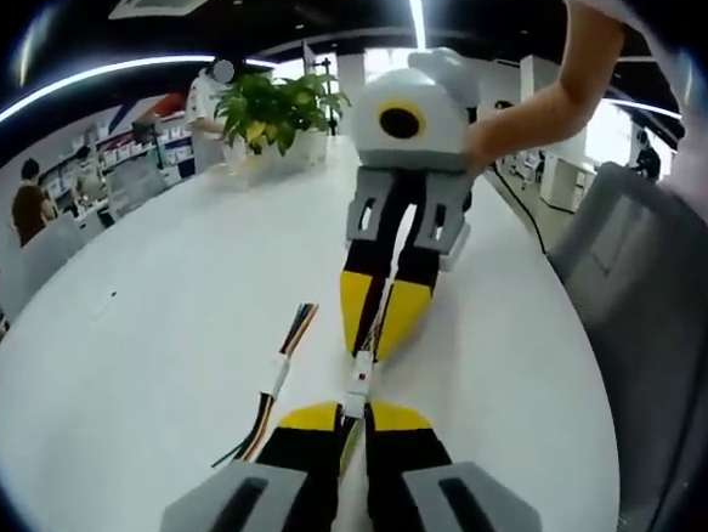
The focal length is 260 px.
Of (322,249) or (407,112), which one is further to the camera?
(322,249)

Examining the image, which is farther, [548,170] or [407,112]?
[548,170]

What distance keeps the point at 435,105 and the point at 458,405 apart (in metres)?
0.182

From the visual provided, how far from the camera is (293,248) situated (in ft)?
1.040

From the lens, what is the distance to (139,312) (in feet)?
0.737

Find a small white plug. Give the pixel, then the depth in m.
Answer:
(356, 389), 0.126 m

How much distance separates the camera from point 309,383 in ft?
0.526

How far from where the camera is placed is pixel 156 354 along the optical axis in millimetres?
176

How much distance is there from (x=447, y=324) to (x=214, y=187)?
0.768 metres

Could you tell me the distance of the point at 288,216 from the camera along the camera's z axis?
1.337 ft

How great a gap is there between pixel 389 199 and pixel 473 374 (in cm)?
13.6

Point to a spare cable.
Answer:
(277, 383)

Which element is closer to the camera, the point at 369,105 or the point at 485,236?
the point at 369,105

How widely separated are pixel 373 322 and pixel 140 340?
0.790 ft

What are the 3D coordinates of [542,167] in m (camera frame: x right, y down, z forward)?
(3.158, -1.744, 3.225)

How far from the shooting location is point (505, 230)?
34.1 centimetres

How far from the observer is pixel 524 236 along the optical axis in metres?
0.328

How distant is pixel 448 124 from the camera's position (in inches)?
4.92

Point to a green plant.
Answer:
[275, 103]

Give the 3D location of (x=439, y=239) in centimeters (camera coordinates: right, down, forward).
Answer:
(5.1, -1.6, 14.8)
